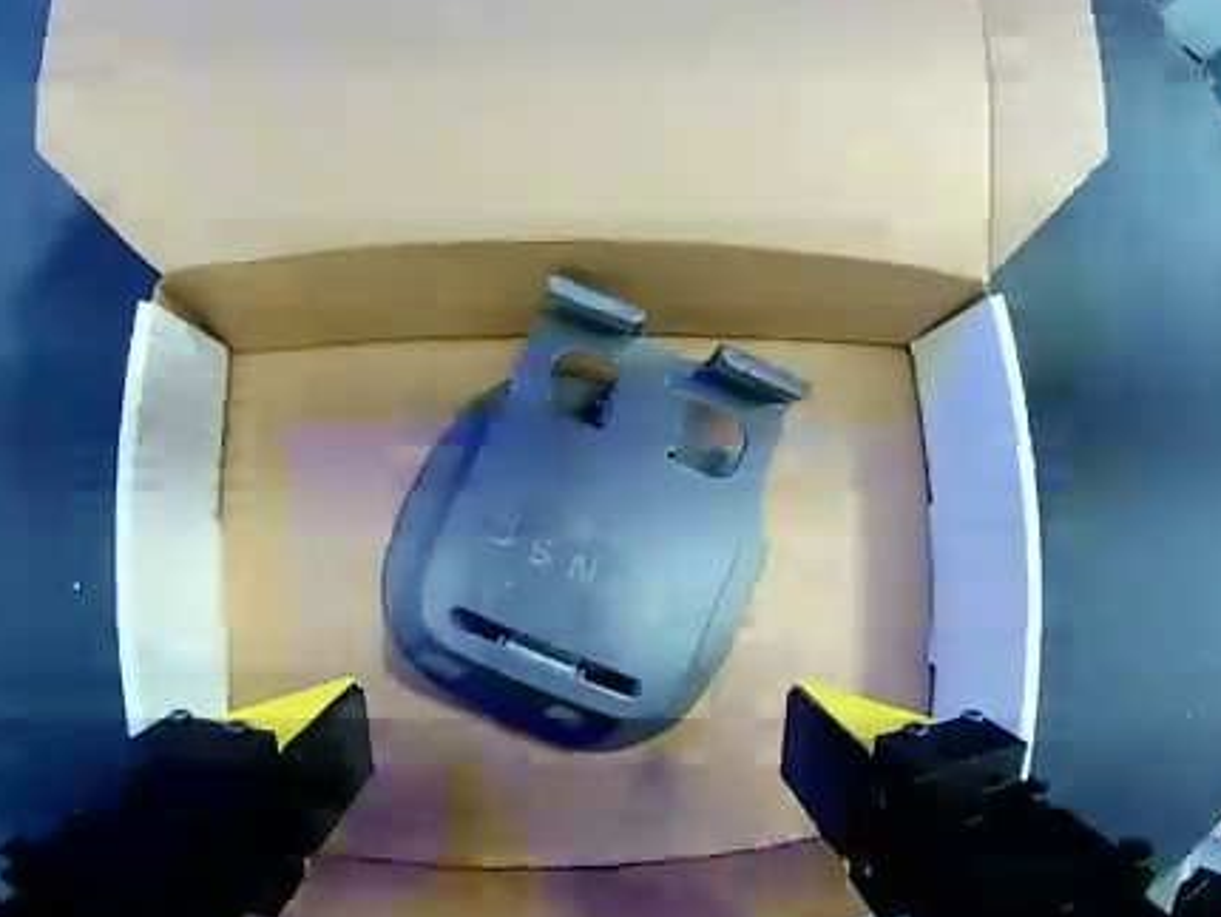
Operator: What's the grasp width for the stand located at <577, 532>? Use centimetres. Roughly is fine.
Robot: About 7 centimetres.
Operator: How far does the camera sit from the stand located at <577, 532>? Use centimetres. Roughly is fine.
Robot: About 11 centimetres.
